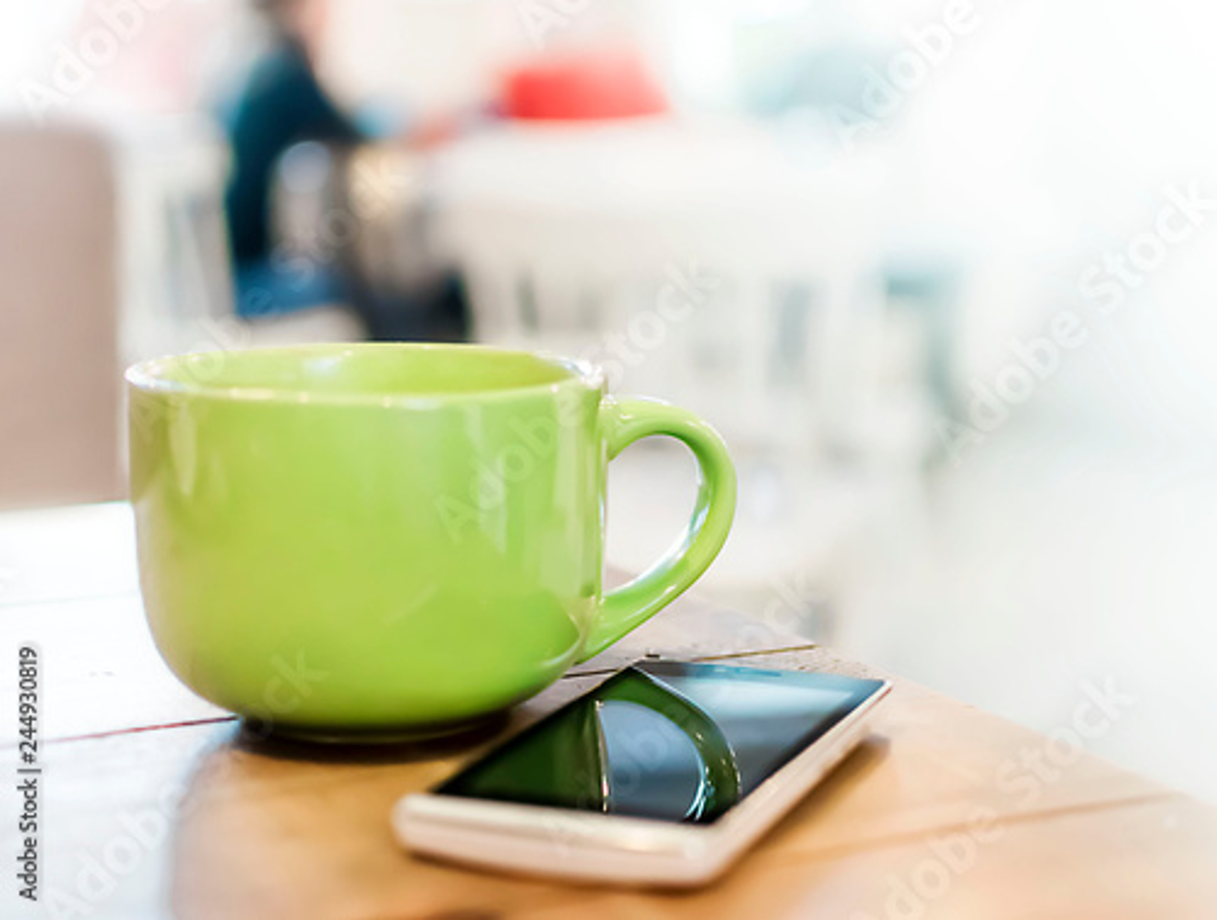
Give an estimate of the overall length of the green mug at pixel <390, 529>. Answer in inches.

5.3 inches

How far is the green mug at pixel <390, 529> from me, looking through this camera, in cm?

47.2 centimeters

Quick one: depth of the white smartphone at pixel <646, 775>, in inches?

18.1 inches

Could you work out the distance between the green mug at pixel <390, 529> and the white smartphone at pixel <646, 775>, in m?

0.080 meters

